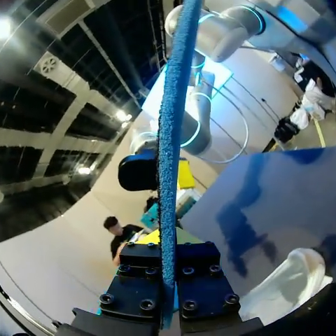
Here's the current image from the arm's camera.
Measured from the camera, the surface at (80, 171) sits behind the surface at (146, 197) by 3.0 m.
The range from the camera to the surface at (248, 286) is 0.2 m.
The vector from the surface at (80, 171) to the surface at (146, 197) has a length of 4.5 m.
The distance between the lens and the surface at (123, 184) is 0.3 m.
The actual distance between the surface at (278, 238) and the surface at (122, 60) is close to 4.6 m.
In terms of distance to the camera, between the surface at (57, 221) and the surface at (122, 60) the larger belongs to the surface at (122, 60).
